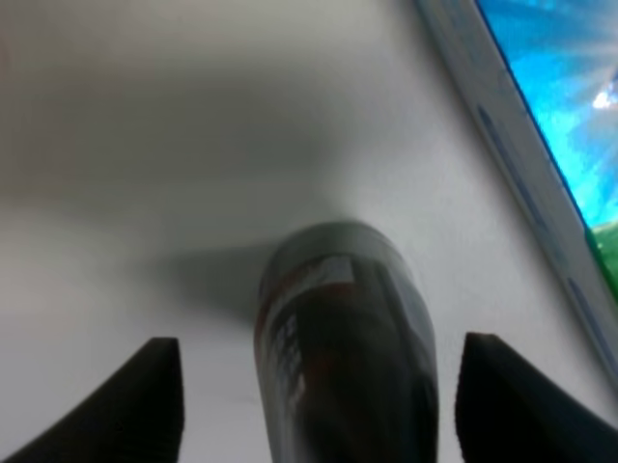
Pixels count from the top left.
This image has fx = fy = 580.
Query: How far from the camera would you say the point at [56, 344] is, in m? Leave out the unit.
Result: 0.188
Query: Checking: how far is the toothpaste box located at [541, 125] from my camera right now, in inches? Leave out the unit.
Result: 4.9
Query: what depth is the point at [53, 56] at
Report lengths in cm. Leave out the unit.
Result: 15.5
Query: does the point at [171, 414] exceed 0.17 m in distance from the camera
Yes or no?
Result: No
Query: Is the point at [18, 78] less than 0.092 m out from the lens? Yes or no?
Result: No
